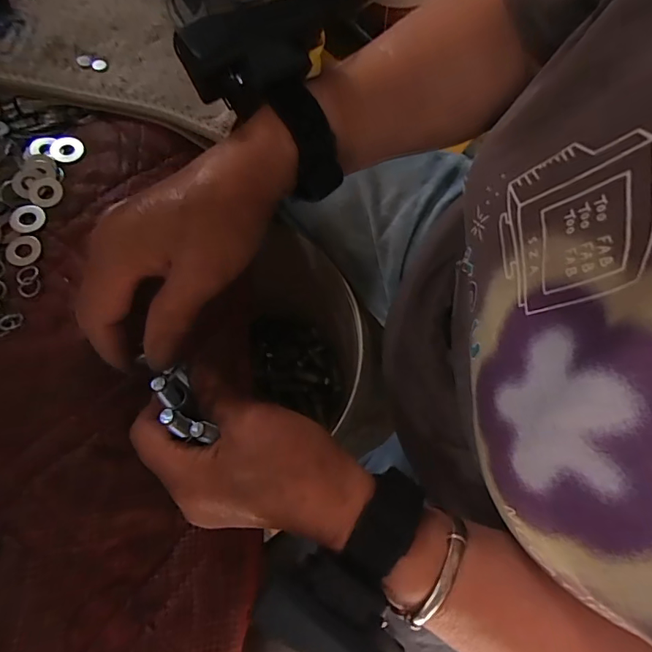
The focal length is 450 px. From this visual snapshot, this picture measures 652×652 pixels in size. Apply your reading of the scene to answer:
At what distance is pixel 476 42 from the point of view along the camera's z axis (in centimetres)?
25.4

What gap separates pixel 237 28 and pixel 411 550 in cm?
25.1

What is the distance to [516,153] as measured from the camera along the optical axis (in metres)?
0.206

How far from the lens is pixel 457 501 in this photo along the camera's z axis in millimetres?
280

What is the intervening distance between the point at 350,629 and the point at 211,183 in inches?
8.18

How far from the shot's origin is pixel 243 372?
0.630m

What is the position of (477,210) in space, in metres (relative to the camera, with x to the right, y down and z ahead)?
(0.075, -0.057, 0.224)

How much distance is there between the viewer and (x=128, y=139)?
1.079 ft

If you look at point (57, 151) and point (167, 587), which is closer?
point (167, 587)

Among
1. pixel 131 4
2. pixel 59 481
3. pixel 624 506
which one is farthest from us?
pixel 131 4

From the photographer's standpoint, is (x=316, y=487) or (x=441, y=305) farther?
(x=441, y=305)

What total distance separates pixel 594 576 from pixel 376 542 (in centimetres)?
8.6

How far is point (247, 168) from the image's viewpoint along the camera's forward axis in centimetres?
21.3

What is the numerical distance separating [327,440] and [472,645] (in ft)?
0.369

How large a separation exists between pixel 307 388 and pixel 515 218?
16.88 inches

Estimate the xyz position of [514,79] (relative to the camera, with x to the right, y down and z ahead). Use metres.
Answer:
(0.108, -0.141, 0.259)

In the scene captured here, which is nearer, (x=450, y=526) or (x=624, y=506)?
(x=624, y=506)

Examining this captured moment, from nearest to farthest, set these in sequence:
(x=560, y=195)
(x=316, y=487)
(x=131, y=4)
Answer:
(x=560, y=195) → (x=316, y=487) → (x=131, y=4)

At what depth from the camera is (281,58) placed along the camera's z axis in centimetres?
21.0

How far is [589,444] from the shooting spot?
16.1cm

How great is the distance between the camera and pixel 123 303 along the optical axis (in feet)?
0.694

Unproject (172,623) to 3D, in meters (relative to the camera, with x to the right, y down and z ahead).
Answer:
(-0.082, 0.160, 0.242)

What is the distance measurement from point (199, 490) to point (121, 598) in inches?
3.43
